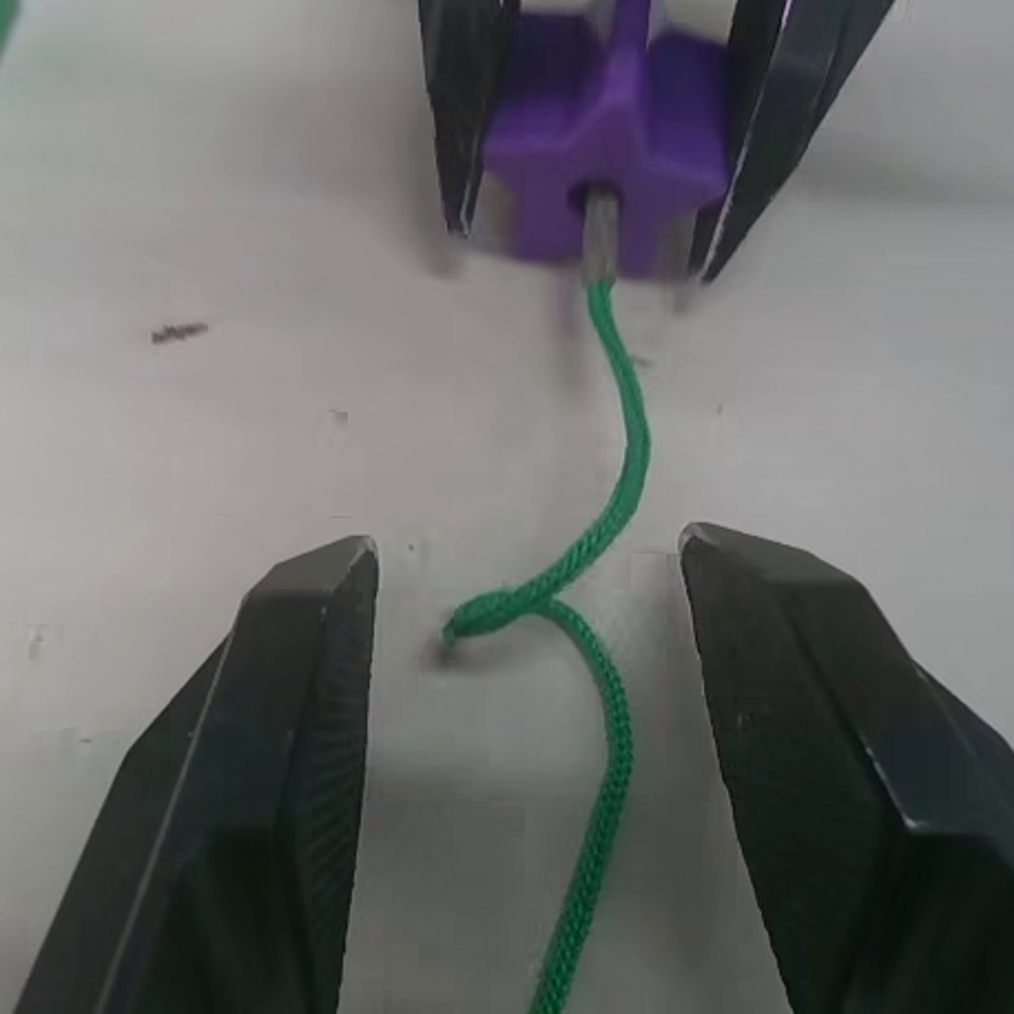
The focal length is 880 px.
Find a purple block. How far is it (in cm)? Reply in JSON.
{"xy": [618, 105], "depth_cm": 10.4}
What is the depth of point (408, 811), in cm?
9.0
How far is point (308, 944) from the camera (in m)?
0.063
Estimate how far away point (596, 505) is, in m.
0.110
